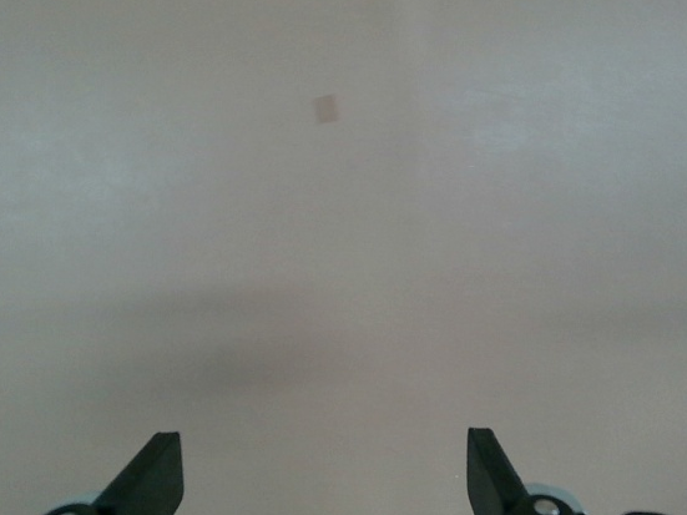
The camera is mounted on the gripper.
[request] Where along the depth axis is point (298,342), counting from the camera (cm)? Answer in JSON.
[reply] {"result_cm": 58.3}
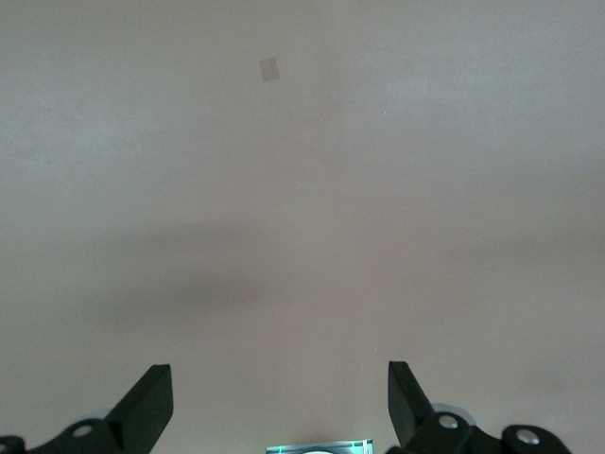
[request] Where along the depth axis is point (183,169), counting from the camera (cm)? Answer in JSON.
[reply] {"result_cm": 55.2}
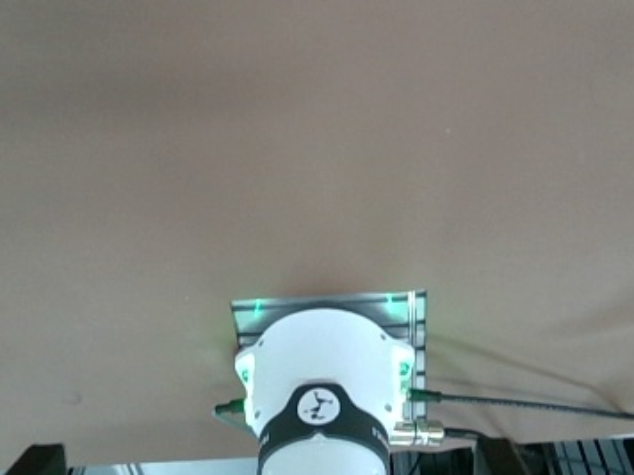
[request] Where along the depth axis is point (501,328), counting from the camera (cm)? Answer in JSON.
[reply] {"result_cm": 71.7}
